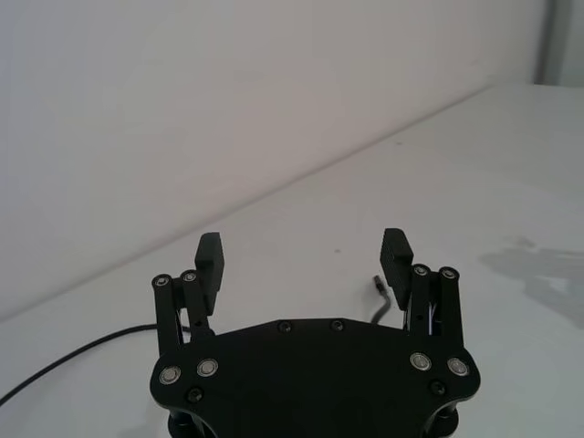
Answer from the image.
Q: Distance of point column 250, row 412 from the lens?
A: 3.6 inches.
Q: depth check: point column 109, row 245 vs point column 57, row 127, which is farther
A: I think point column 109, row 245.
Q: Checking: how far is point column 57, row 127 from point column 136, row 87?
A: Roughly 3.7 inches in a straight line.
Q: Would point column 465, row 293 be farther from the viewpoint than point column 136, row 87?
A: No
Q: Calculate the distance from point column 363, row 354 to point column 109, row 245.
A: Straight line: 16.8 inches.
Q: Compute the depth of point column 363, row 354 in camera coordinates.
A: The depth is 4.1 inches.
